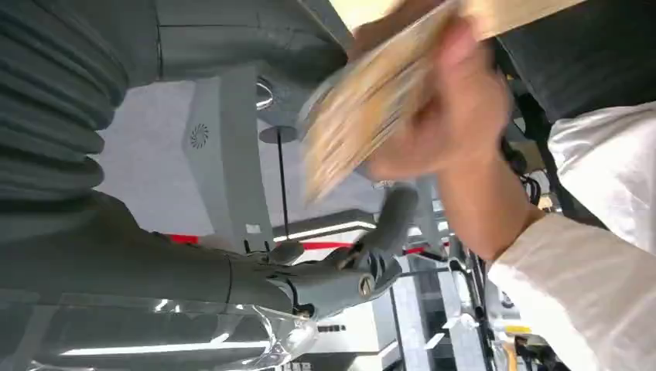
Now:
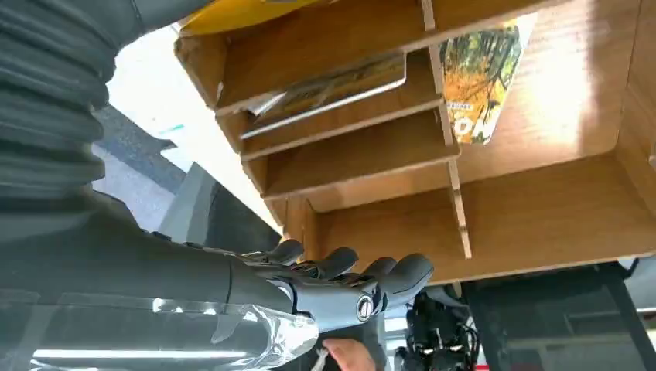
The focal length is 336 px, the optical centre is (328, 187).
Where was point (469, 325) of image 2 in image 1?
[527, 175]
